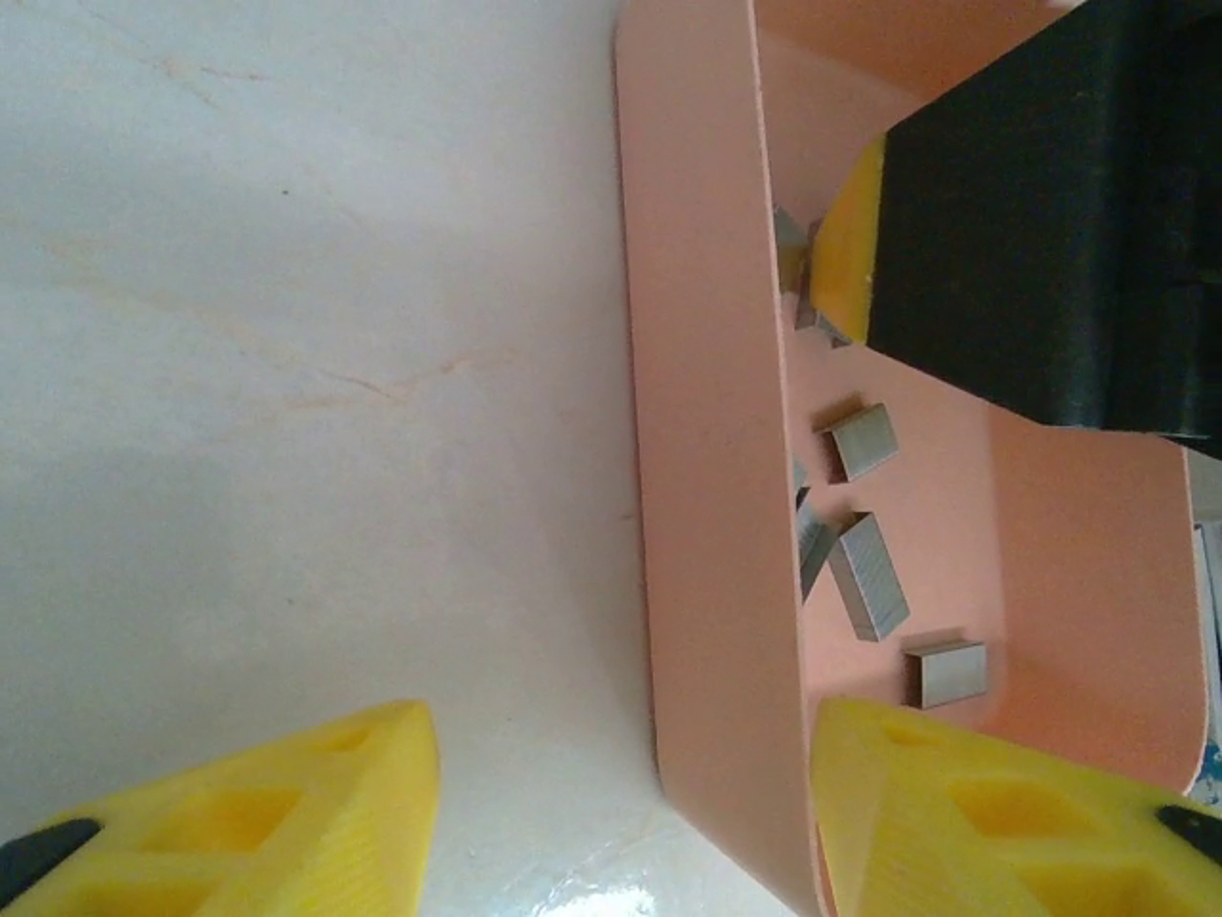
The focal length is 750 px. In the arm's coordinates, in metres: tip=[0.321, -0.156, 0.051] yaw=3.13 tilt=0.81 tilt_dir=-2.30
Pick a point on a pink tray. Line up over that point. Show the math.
Pink tray: pixel (1041, 543)
Going straight down, the gripper lands at: (504, 696)
Offset right in the image ≈ 0.144 m
Offset up in the image ≈ 0.025 m
Image right, in the arm's axes = (cos(yaw), sin(yaw)) = (cos(3.13), sin(3.13)) = (-1.000, 0.012)
Image up, in the arm's axes = (-sin(yaw), cos(yaw)) = (-0.012, -1.000)
Move = offset right · image right + offset up · image up = 0.144 · (-1.000, 0.012) + 0.025 · (-0.012, -1.000) = (-0.144, -0.023) m
Target = tip + move = (0.321, -0.156) + (-0.144, -0.023) = (0.177, -0.179) m
Distance to move = √((-0.144)² + (-0.023)²) = 0.146 m
Already lined up (within 0.02 m)? 0.146 ≥ 0.02, so no
